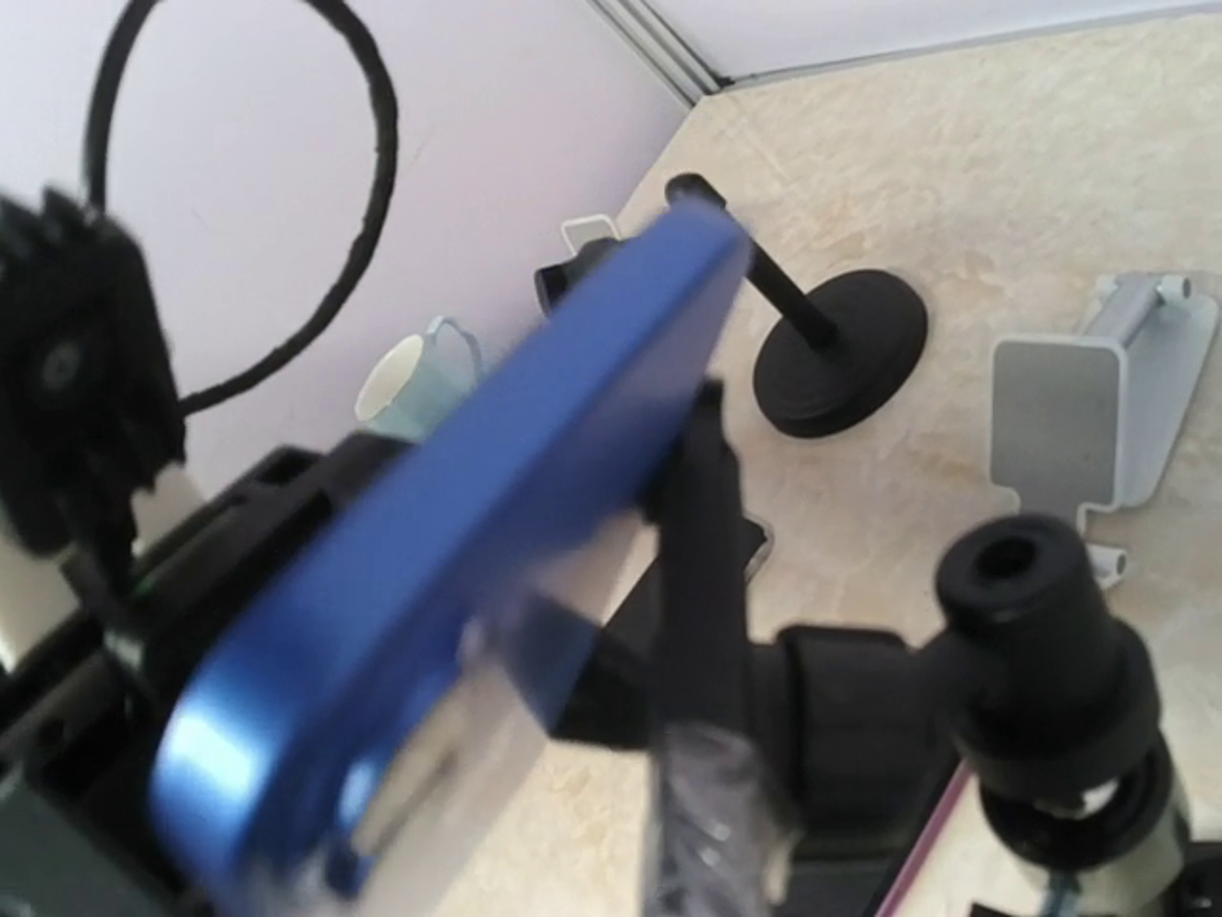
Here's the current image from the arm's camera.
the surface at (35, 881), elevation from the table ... 30.9 cm
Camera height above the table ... 35.1 cm
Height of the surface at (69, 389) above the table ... 34.1 cm
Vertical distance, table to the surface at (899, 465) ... 0.0 cm
